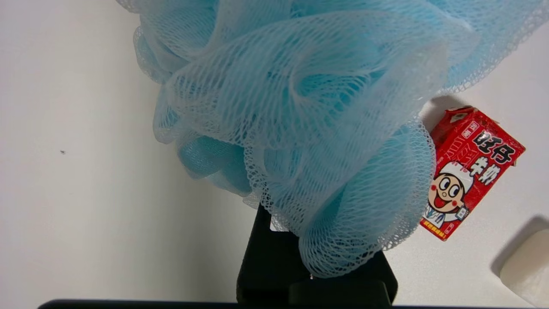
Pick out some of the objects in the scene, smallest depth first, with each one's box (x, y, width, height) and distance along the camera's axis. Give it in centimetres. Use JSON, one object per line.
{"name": "red milk carton", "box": [420, 106, 105, 135], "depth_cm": 19.5}
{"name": "white soap bar", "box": [500, 229, 49, 79], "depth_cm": 23.0}

